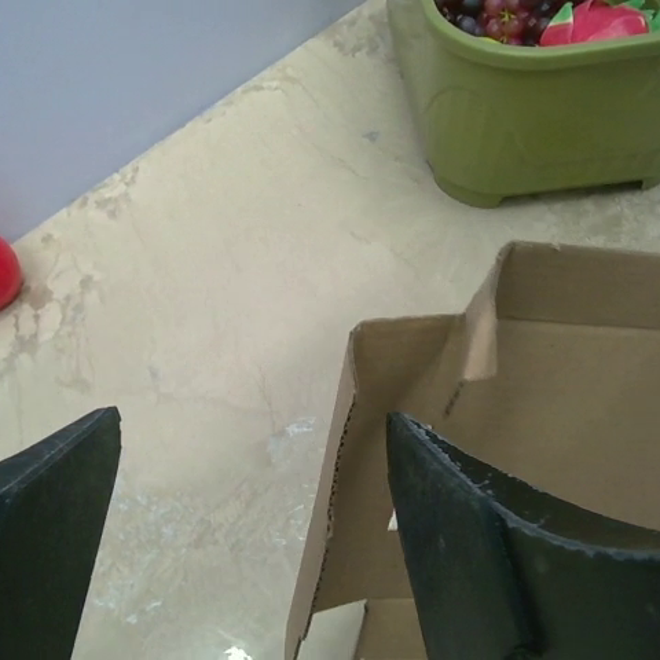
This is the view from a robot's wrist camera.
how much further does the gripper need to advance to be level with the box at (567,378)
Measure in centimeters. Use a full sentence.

Only counting the approach direction, the box at (567,378) is forward of the fingertip plane by 1.8 centimeters.

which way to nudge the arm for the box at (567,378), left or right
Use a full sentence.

Relative to the end effector, the box at (567,378) falls on the right.

